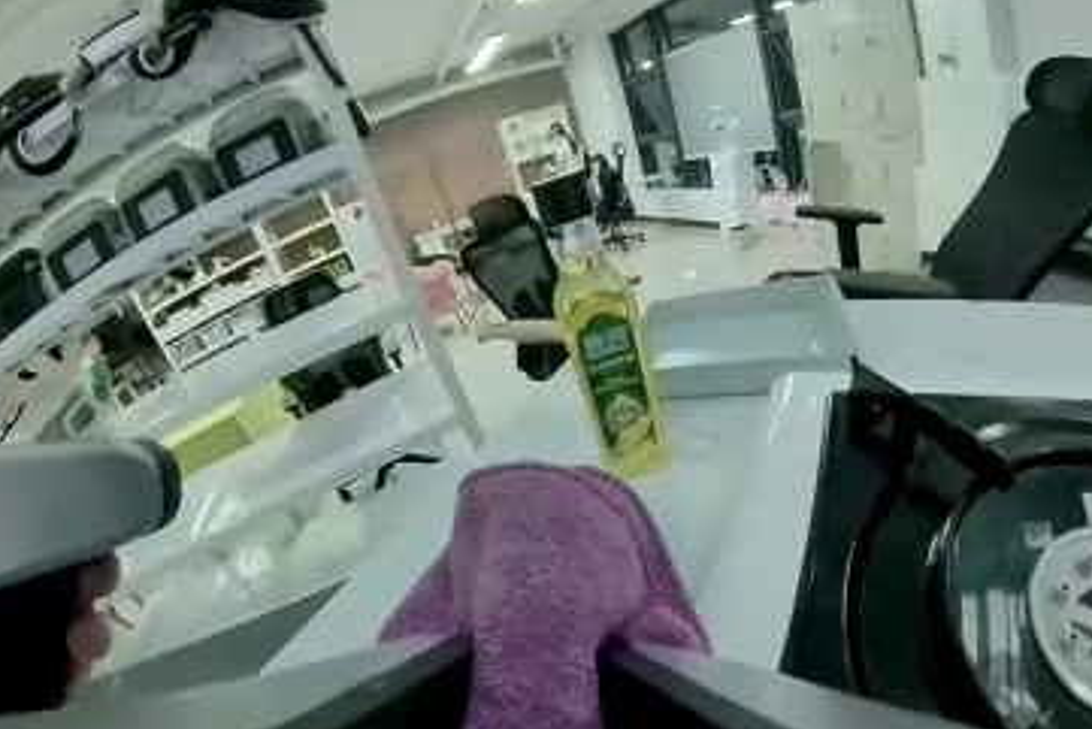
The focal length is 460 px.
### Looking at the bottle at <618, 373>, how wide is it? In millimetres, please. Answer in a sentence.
The width of the bottle at <618, 373> is 47 mm.

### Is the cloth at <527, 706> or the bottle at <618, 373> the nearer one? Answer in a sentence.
In this photo, of the cloth at <527, 706> and the bottle at <618, 373>, the one closer to the camera is the cloth.

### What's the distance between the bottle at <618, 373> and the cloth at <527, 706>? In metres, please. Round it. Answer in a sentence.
Going straight from the bottle at <618, 373> to the cloth at <527, 706> covers 0.23 m.

